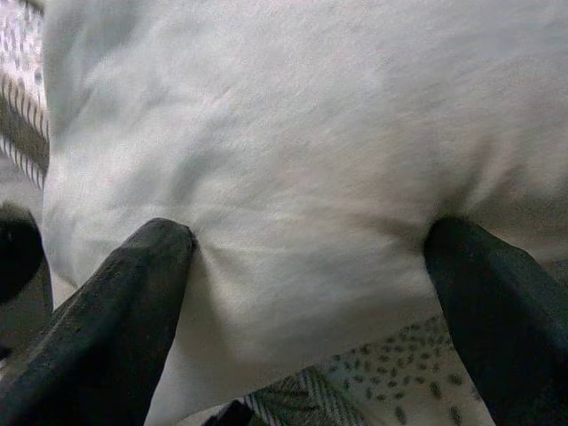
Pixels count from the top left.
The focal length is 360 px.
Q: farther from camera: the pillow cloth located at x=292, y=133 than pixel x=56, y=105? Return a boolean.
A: False
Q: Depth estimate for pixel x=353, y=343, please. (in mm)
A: Around 97 millimetres.
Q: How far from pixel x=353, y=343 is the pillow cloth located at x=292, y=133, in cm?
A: Approximately 5.8 centimetres.
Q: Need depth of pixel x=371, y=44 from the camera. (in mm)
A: About 74 millimetres.
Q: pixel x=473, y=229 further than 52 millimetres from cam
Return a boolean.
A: True
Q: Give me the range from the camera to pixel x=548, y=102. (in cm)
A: Maybe 7.8 centimetres.
